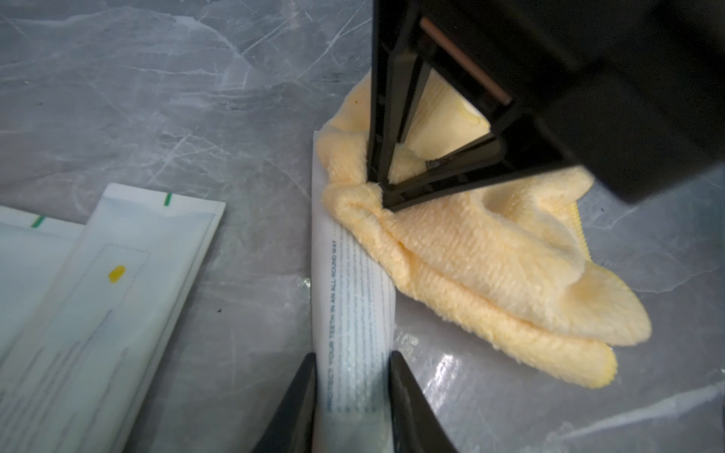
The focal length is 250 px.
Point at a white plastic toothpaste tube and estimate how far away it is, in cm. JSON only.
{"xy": [353, 290], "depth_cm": 9.5}
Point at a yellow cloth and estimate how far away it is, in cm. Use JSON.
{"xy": [484, 252], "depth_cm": 9.0}
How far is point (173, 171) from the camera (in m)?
0.12
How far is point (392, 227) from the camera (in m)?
0.10
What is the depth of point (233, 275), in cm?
10.5
